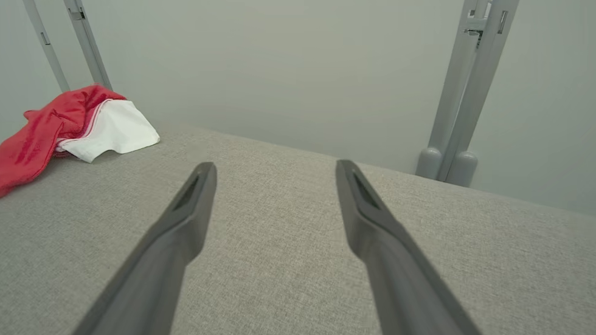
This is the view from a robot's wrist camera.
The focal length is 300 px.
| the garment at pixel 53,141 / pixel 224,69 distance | 41.2 cm |
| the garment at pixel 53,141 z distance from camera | 33.9 cm |
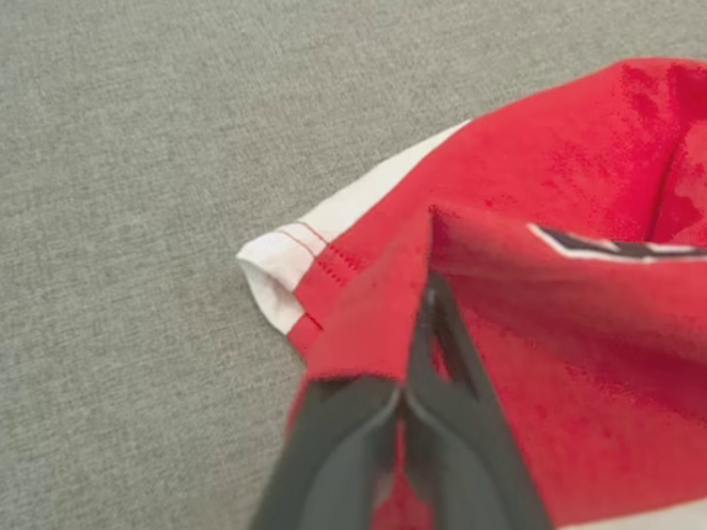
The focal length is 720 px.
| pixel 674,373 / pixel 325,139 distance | 11.8 cm |
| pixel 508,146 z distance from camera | 19.5 cm |
